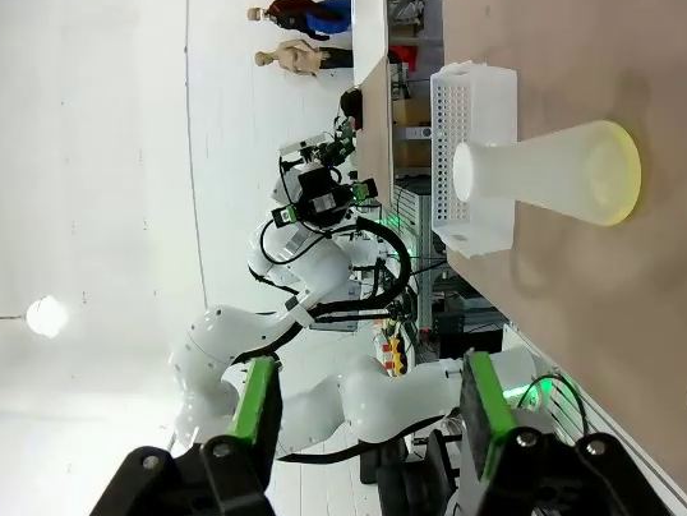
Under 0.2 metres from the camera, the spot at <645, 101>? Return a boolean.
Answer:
false
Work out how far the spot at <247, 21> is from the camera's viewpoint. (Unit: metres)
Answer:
3.33
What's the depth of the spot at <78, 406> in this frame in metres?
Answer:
3.37
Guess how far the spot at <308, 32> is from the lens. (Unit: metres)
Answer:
3.07
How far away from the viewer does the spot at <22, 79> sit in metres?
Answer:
3.12
